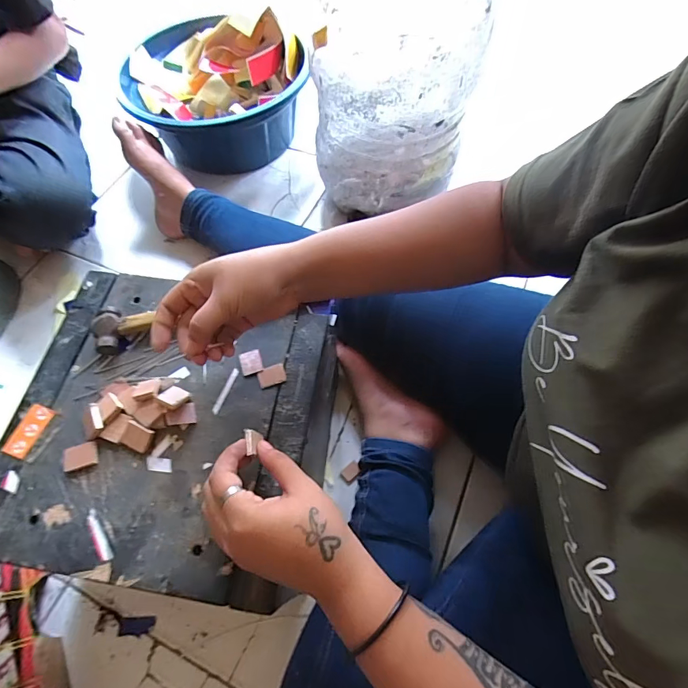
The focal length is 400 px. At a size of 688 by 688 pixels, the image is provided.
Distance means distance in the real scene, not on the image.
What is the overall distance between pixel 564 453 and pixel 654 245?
0.390 ft

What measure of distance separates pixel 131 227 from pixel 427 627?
776 millimetres

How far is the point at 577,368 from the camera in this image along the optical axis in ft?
0.746

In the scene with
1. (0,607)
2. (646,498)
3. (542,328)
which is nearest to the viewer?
(646,498)

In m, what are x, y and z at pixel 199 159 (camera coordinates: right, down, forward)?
(-0.274, -0.350, 0.760)

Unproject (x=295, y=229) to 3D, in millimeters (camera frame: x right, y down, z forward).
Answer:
(-79, -188, 657)

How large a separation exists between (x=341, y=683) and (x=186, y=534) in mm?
173

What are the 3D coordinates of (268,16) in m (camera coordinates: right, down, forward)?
(-0.148, -0.641, 0.784)

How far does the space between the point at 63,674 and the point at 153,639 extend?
9.4 centimetres

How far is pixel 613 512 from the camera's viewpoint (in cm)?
20.1

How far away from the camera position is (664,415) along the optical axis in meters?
0.196

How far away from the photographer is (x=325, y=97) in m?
0.551

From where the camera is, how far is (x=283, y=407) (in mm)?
362

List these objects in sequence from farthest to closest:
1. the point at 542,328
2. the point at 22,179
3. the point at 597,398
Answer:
the point at 22,179
the point at 542,328
the point at 597,398

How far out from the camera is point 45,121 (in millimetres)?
677

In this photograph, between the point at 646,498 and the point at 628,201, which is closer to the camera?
the point at 646,498

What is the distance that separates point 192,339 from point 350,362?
0.887 ft

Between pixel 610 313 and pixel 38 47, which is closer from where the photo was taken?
pixel 610 313

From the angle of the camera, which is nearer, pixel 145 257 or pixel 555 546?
pixel 555 546

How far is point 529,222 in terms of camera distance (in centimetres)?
29.9

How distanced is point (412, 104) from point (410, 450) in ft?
1.415

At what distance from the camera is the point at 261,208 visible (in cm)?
77.2

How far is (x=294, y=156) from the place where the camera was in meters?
0.826
